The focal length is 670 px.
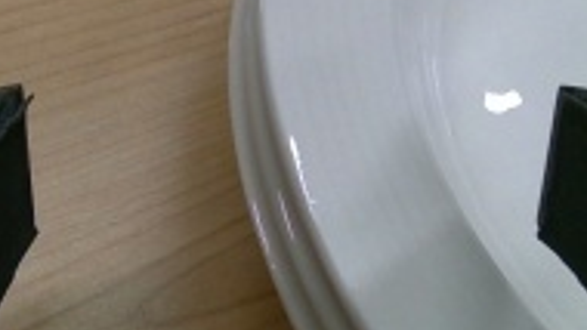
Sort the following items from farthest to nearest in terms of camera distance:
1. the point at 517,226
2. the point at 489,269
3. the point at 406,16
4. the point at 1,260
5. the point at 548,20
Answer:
the point at 548,20, the point at 517,226, the point at 406,16, the point at 489,269, the point at 1,260

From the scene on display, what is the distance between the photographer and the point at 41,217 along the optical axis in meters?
0.14

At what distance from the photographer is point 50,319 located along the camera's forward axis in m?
0.13

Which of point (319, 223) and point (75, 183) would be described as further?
point (75, 183)

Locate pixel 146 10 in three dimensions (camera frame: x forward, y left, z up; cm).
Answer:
(16.4, 3.7, 3.9)

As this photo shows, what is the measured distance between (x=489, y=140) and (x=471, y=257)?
0.06 metres

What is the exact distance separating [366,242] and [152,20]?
9.0 cm

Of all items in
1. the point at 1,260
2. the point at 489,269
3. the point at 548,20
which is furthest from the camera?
the point at 548,20

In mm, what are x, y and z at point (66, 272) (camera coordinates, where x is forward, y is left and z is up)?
(132, 45, -21)

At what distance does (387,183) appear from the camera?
10.8cm

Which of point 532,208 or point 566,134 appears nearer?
point 566,134

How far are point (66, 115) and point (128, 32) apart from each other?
0.03 metres

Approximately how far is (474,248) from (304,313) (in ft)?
0.09

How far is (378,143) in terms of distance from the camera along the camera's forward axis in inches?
4.38

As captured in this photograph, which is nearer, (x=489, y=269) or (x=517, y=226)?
(x=489, y=269)

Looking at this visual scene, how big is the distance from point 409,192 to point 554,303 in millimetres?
48

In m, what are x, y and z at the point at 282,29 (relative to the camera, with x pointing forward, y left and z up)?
(0.111, 0.002, 0.023)

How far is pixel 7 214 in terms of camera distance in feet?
0.29

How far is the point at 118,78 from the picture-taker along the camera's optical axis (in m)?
0.15

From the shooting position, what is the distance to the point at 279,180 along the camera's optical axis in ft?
0.35

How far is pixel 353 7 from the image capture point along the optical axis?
121 mm

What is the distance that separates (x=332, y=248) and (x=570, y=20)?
4.65 inches

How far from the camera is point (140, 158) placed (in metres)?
0.15
